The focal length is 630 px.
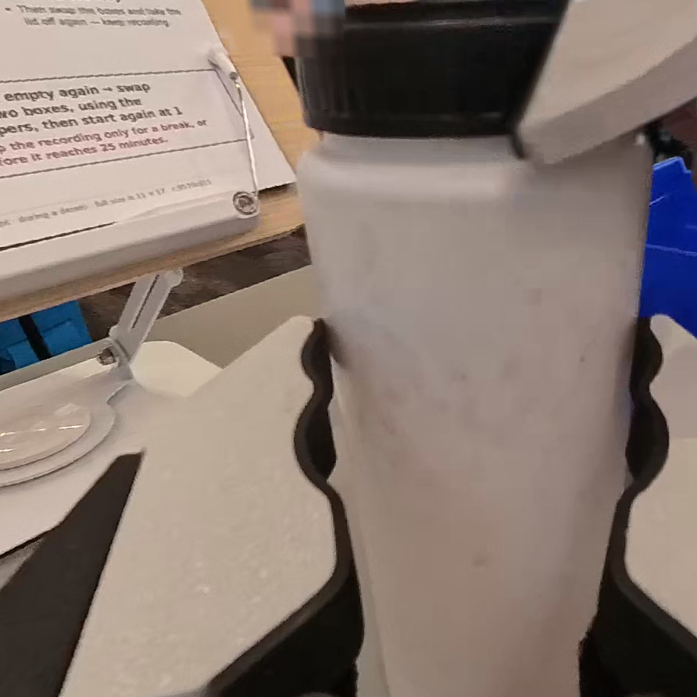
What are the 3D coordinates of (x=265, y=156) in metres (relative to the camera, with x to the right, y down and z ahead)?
(-0.038, -0.100, 0.354)

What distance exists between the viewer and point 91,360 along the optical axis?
48.9 cm

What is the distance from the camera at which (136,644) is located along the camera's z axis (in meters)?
0.07

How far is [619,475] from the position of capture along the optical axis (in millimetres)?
127

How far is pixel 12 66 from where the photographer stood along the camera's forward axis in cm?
30.6

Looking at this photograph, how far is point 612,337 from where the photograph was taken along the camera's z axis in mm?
110

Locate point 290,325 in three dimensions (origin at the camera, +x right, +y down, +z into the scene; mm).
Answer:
(-9, -4, 126)

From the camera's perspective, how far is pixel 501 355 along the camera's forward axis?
10.5 cm

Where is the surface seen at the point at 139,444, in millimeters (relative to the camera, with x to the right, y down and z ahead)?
(-110, 55, 388)

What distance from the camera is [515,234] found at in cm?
9.6

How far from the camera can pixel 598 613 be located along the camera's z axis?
0.252 ft

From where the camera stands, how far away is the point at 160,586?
76 millimetres
